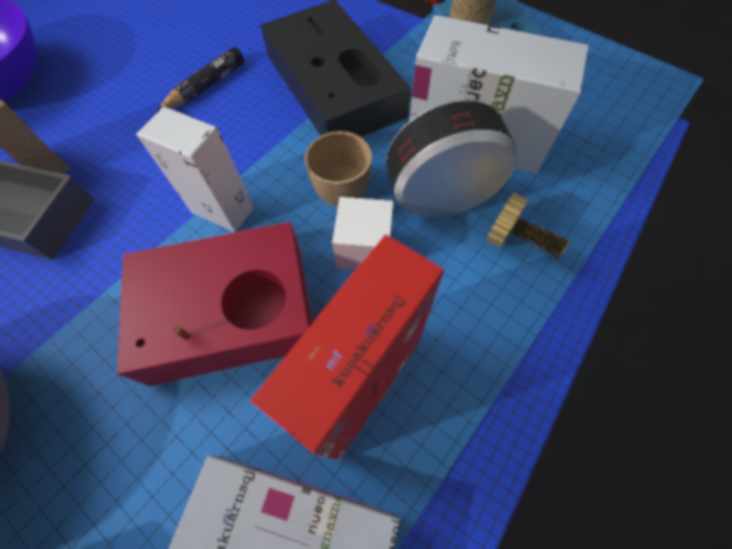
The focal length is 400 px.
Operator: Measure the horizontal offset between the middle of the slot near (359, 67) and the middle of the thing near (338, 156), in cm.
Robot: 10
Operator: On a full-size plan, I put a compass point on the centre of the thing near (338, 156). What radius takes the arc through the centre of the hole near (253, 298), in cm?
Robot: 12
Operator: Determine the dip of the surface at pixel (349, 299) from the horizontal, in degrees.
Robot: 0
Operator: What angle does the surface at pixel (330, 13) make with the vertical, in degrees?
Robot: 90
